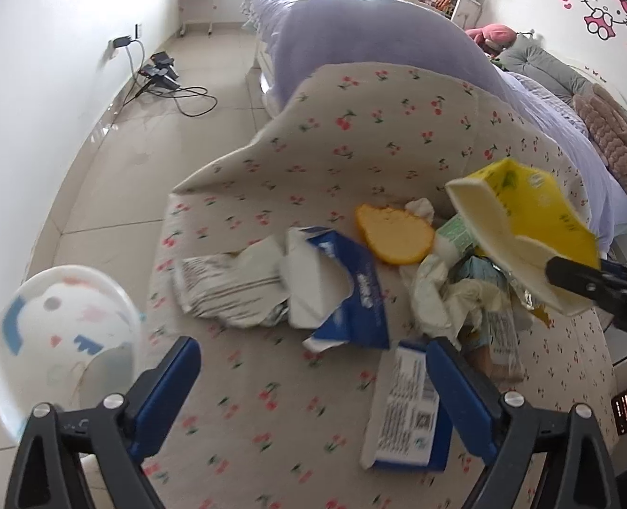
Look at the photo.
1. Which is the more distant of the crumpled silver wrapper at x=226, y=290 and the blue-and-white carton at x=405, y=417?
crumpled silver wrapper
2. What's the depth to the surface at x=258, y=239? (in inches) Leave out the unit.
9.8
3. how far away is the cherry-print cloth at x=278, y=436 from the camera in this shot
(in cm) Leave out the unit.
15.9
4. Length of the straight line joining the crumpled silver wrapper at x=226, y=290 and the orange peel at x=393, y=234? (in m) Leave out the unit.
0.154
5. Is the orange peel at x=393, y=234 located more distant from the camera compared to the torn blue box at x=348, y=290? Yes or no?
Yes.
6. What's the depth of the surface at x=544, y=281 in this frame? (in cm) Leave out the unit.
14.4
